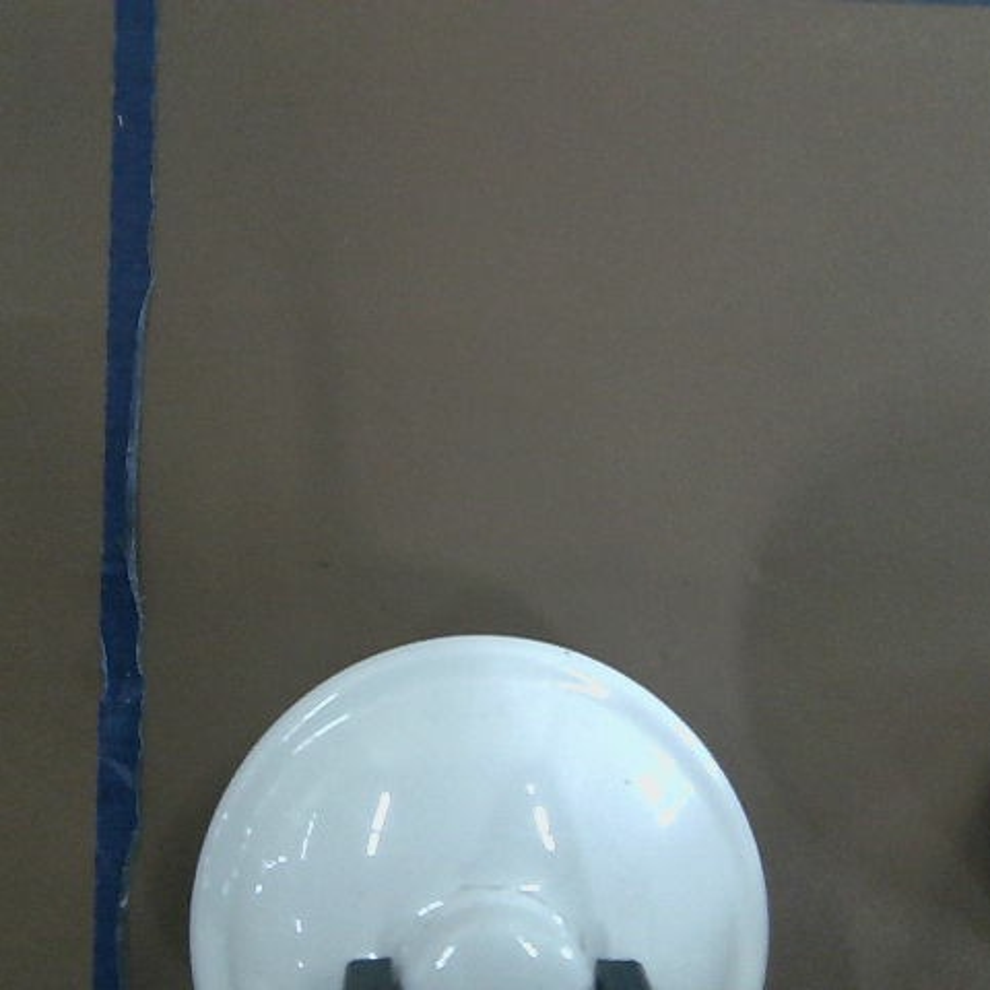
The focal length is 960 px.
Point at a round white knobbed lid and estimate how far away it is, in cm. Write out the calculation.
Position in the image: (475, 813)
Edges: (215, 812), (743, 812)
Span in pixels = 743 − 215 = 528 px
Real span ≈ 10.6 cm
Depth = focal length × real span ÷ span in pixels = 960 × 10.6 ÷ 528 = 19.3 cm
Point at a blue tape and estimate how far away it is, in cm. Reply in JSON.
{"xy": [122, 345], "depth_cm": 20.9}
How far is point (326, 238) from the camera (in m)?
0.211
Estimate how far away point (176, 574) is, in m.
0.208
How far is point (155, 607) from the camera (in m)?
0.208
